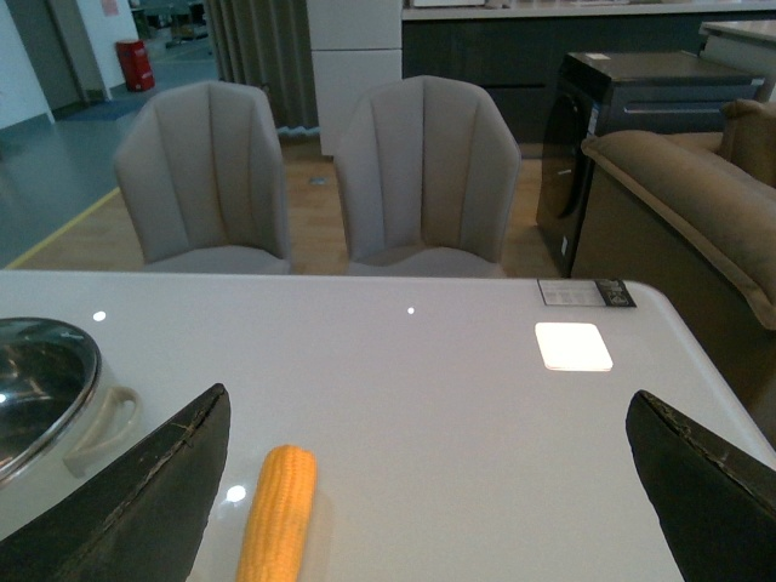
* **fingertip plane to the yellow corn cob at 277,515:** 17.1 centimetres
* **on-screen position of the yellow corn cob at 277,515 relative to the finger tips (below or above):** below
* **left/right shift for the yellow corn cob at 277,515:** left by 9.8 centimetres
